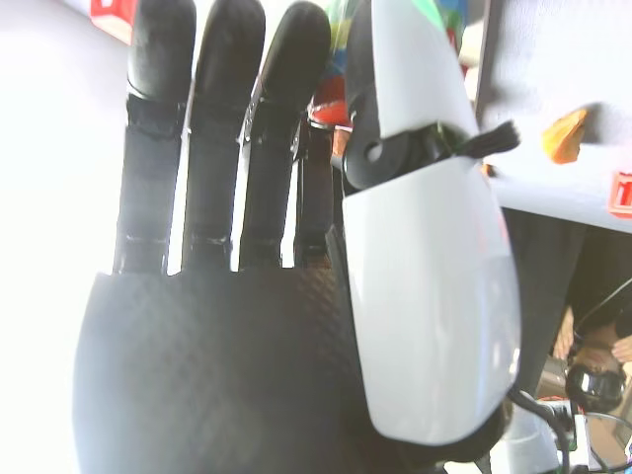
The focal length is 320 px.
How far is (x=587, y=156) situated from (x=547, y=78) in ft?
0.514

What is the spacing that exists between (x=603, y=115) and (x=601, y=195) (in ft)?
0.851

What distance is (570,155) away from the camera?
0.244m

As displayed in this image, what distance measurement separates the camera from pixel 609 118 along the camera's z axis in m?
0.208

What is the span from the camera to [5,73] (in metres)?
0.274

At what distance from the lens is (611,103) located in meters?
0.191

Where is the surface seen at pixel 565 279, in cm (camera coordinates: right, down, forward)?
(80.2, 11.1, 98.9)

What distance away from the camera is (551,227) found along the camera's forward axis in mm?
976

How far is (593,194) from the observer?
1.319 ft

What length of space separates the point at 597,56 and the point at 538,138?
0.447 feet

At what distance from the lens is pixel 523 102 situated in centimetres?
22.2

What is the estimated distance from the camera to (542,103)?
0.215 m

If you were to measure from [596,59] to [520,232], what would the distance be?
0.964m

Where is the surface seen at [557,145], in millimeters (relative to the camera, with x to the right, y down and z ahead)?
(177, -75, 225)

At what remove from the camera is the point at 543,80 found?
189 millimetres

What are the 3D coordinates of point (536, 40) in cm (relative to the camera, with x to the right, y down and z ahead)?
(11.3, -10.7, 15.5)

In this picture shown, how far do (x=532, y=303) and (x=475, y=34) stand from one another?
1.099 m
